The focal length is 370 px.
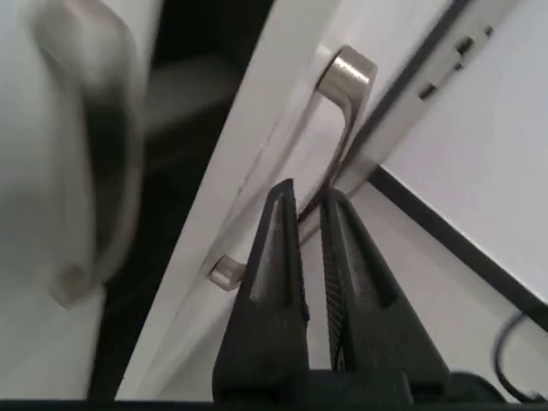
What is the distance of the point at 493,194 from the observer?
88.6 cm

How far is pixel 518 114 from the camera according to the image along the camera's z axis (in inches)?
32.01

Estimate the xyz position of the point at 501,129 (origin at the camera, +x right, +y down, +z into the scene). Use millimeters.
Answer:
(521, -174, 843)

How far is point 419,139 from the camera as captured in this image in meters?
0.89

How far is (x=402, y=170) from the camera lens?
36.26 inches

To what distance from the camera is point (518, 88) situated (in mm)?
790

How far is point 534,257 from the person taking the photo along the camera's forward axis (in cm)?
85.3

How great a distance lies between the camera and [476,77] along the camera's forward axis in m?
0.81

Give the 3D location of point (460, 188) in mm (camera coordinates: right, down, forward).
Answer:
(446, -40, 883)

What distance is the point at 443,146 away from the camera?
2.891 feet

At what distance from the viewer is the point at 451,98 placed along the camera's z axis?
0.83 metres
